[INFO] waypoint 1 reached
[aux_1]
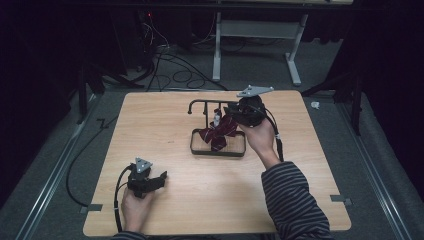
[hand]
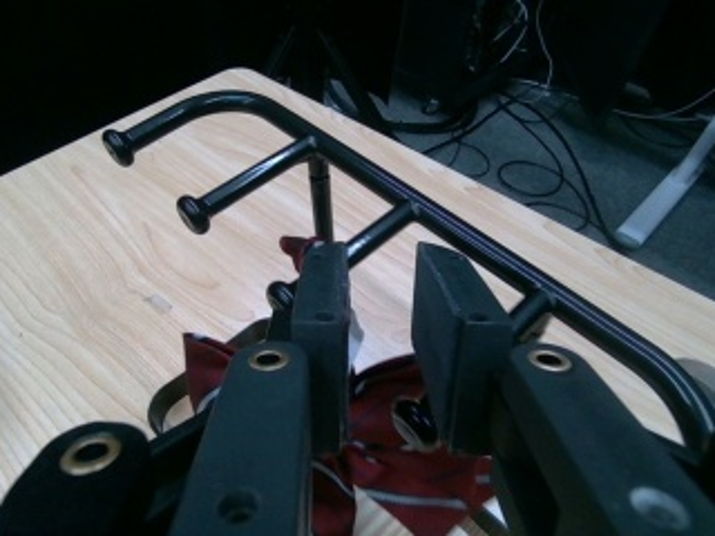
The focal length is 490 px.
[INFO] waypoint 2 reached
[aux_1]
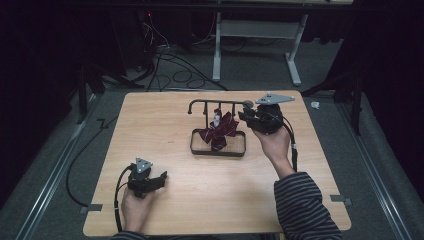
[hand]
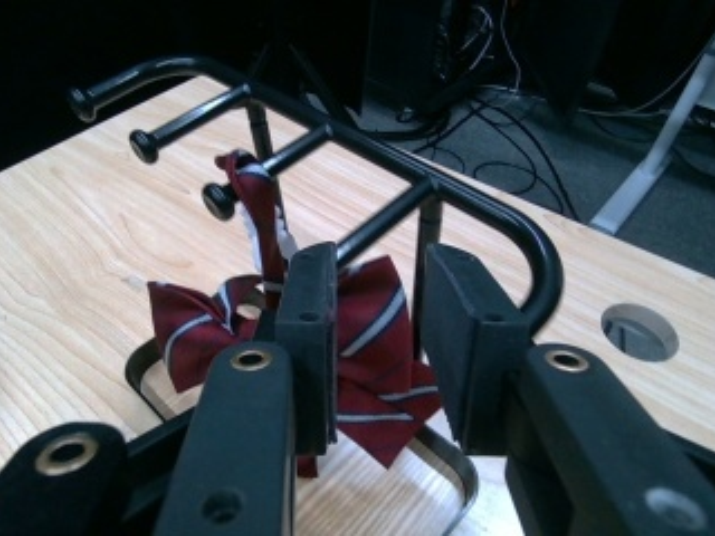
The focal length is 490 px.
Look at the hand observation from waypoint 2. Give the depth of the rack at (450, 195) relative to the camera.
Approximately 5.7 inches.
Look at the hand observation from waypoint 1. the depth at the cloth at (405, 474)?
The cloth at (405, 474) sits about 7.9 inches away.
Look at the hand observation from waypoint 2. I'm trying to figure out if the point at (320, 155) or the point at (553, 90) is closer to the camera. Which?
The point at (320, 155) is in front.
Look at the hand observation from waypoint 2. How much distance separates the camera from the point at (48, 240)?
About 15.7 inches from the camera.
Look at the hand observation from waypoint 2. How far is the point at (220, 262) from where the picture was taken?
Close to 15.1 inches.
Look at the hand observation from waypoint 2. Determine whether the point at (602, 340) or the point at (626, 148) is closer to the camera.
Closer: the point at (602, 340)
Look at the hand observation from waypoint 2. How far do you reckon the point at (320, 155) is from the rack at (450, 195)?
Roughly 14.0 inches in a straight line.
